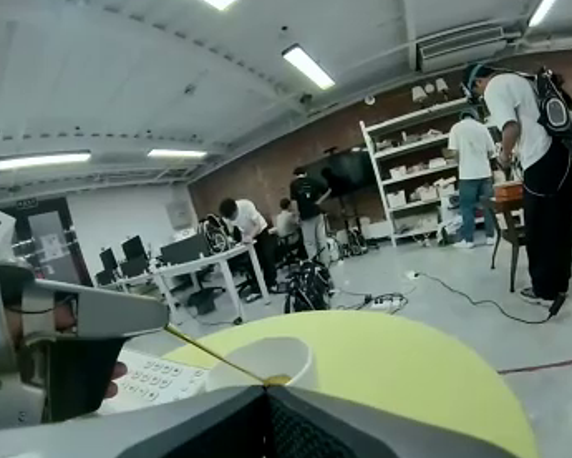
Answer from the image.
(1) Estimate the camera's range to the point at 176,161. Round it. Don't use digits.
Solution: sixteen feet
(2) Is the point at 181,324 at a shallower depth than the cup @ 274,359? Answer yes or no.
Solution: no
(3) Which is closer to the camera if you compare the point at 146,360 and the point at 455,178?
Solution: the point at 146,360
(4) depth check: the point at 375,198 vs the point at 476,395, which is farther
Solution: the point at 375,198
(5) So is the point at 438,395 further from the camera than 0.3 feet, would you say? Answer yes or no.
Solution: yes
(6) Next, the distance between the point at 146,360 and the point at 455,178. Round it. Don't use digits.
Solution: thirteen feet
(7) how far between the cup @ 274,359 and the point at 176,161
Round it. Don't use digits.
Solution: eighteen feet
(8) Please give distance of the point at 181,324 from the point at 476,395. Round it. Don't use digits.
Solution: ten feet
